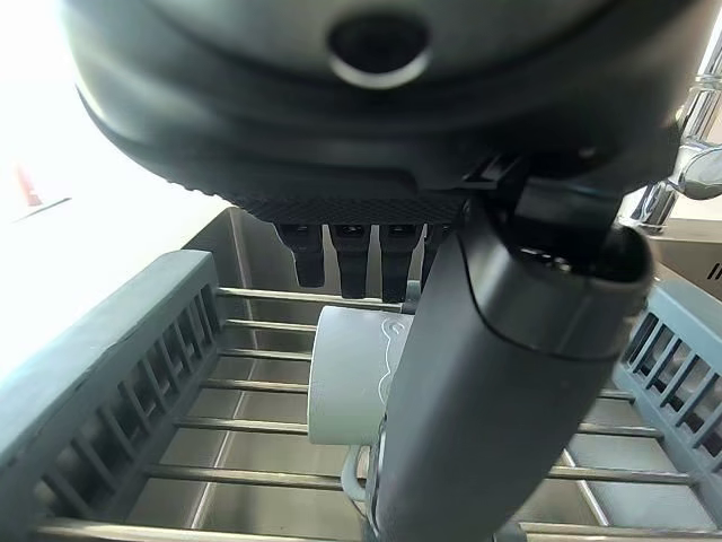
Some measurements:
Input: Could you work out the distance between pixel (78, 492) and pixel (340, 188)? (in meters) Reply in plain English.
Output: The Euclidean distance from pixel (78, 492) to pixel (340, 188) measures 0.154 meters.
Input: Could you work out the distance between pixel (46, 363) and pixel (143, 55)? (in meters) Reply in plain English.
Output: The Euclidean distance from pixel (46, 363) to pixel (143, 55) measures 0.132 meters.
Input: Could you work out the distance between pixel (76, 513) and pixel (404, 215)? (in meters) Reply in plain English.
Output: The Euclidean distance from pixel (76, 513) to pixel (404, 215) measures 0.158 meters.
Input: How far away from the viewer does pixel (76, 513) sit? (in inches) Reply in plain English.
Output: Relative to the camera, pixel (76, 513) sits at a depth of 4.8 inches.
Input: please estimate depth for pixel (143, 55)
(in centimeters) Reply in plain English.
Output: From the lens, pixel (143, 55) is about 4.4 centimeters away.
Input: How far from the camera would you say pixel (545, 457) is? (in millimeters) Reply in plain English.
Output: Along the camera's viewing axis, pixel (545, 457) is 73 millimeters out.
